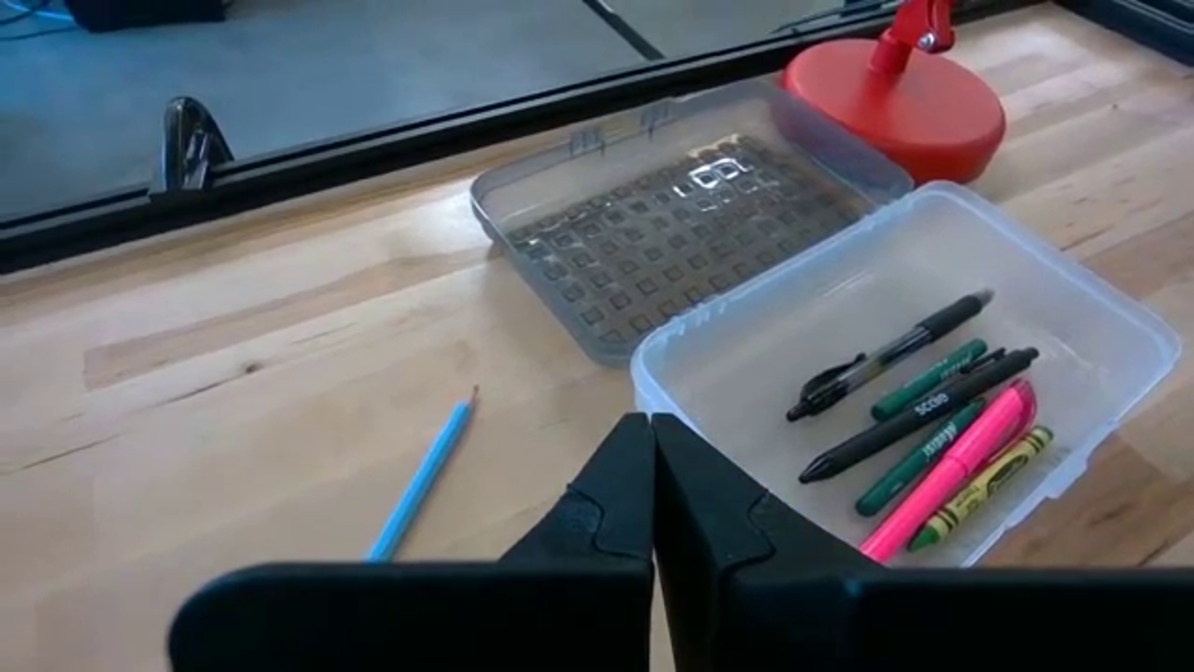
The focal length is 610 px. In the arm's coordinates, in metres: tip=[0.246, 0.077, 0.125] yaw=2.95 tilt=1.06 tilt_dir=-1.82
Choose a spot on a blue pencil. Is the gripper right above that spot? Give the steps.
Blue pencil: pixel (420, 478)
Going straight down, the gripper lands at: (595, 639)
Offset right in the picture ≈ -0.069 m
Offset up in the picture ≈ 0.058 m
Picture right, in the arm's axes = (cos(yaw), sin(yaw)) = (cos(2.95), sin(2.95)) = (-0.982, 0.190)
Picture up, in the arm's axes = (-sin(yaw), cos(yaw)) = (-0.190, -0.982)
Move = offset right · picture right + offset up · picture up = -0.069 · (-0.982, 0.190) + 0.058 · (-0.190, -0.982) = (0.057, -0.070) m
Goal = tip + move = (0.246, 0.077) + (0.057, -0.070) = (0.303, 0.007) m
Distance to move = √(0.057² + (-0.070)²) = 0.090 m
Lined up (within 0.02 m)? 0.090 ≥ 0.02, so no
